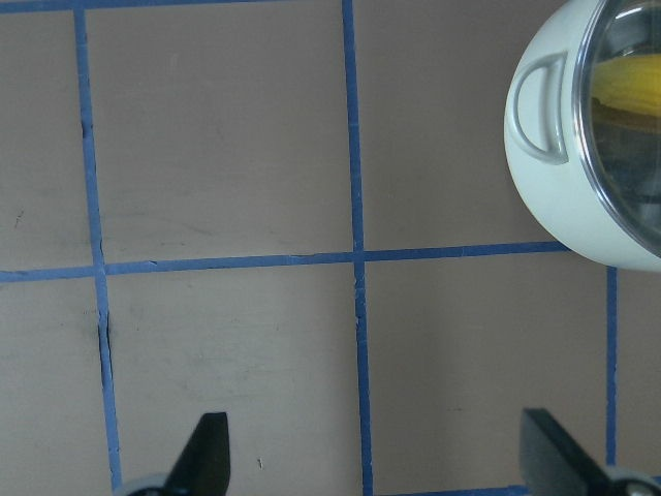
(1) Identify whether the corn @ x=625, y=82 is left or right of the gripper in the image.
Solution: I'd say right.
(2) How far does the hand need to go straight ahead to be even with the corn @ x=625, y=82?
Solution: Estimated 214 millimetres.
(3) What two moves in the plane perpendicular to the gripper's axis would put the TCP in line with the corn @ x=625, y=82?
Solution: Go 207 millimetres right and 162 millimetres up.
